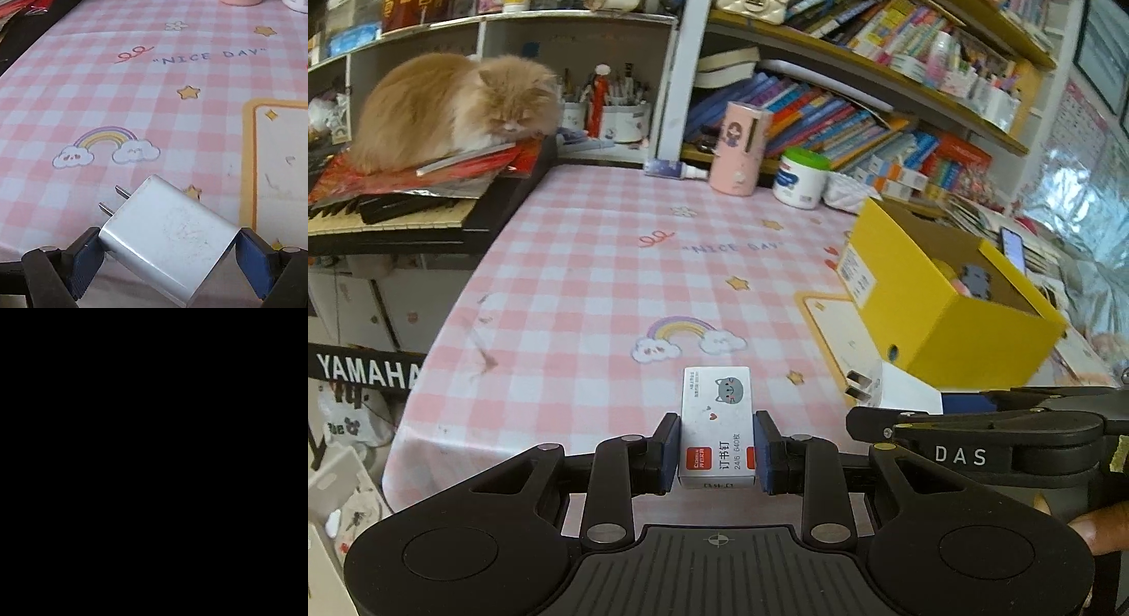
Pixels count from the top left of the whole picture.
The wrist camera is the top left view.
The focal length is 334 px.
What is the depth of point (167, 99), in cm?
37.6
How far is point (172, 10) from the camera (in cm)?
56.5
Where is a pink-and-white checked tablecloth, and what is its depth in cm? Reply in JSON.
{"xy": [109, 82], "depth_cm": 41.3}
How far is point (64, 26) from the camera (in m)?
0.57
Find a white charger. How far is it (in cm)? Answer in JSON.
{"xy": [175, 243], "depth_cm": 12.4}
